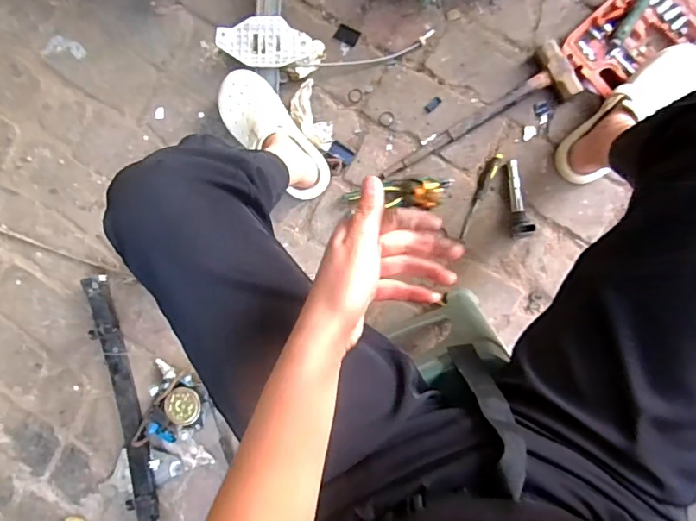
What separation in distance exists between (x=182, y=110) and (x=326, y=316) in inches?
29.54

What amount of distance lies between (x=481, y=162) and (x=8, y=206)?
92.6 centimetres

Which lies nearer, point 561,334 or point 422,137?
point 561,334

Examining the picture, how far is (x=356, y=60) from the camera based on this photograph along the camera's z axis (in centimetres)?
91.2

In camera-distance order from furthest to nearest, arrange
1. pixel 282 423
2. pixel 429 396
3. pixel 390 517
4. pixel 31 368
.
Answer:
pixel 31 368
pixel 429 396
pixel 390 517
pixel 282 423

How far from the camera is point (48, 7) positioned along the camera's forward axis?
94.2cm

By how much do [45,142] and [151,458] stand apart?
2.160 feet

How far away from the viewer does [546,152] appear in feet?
2.936

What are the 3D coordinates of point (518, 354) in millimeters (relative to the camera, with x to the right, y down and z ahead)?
(177, 100, 519)

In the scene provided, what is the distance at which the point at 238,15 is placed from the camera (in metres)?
0.932

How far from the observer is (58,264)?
940mm

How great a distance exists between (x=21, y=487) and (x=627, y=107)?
1365 mm

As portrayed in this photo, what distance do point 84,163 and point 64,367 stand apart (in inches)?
16.29

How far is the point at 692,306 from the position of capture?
40.3 centimetres

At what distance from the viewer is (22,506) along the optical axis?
98.8 cm

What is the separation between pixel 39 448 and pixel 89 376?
19.5 cm

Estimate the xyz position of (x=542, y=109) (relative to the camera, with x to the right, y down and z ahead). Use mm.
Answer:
(342, -265, 893)

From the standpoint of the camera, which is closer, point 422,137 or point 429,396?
point 429,396

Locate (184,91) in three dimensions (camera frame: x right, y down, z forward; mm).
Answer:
(-316, -324, 938)

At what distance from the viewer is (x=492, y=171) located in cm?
89.9

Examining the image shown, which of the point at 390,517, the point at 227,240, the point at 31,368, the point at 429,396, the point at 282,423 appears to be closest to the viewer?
the point at 282,423

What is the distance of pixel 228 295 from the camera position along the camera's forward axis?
456mm

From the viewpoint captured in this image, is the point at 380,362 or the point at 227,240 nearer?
the point at 227,240
